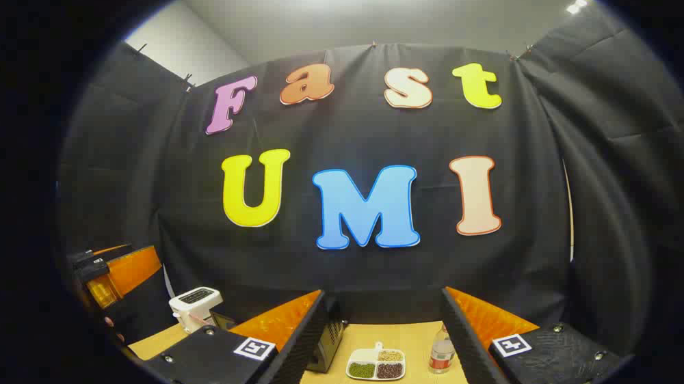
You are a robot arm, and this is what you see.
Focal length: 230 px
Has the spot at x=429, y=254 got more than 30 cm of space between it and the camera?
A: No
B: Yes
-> B: Yes
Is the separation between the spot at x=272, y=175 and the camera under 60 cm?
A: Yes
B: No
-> B: No
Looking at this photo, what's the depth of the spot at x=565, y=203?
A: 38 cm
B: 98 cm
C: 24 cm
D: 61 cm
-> D: 61 cm
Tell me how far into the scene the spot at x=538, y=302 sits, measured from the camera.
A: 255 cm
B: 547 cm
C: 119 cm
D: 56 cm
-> D: 56 cm
